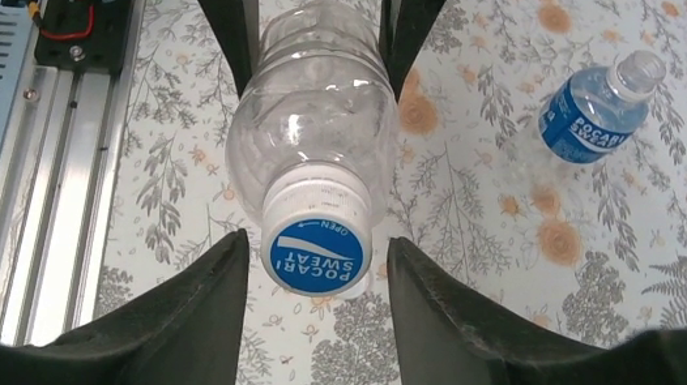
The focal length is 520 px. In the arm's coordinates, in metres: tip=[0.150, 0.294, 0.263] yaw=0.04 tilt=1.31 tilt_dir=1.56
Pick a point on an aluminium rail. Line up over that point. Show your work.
Aluminium rail: at (21, 197)
Spot straight below the gripper: (317, 247)
Offset right in the picture ≈ -0.185 m
Offset up in the picture ≈ 0.107 m
Picture right, in the arm's axes = (cos(yaw), sin(yaw)) = (cos(0.04), sin(0.04)) = (0.999, 0.040)
Picture up, in the arm's axes = (-sin(yaw), cos(yaw)) = (-0.040, 0.999)
Move = offset right × picture right + offset up × picture up = -0.185 × (0.999, 0.040) + 0.107 × (-0.040, 0.999) = (-0.189, 0.099) m
Target = tip + move = (0.150, 0.294) + (-0.189, 0.099) = (-0.039, 0.393) m
Length of the move = √((-0.189)² + 0.099²) = 0.213 m
Lined up before moving (within 0.02 m)? 0.213 ≥ 0.02, so no
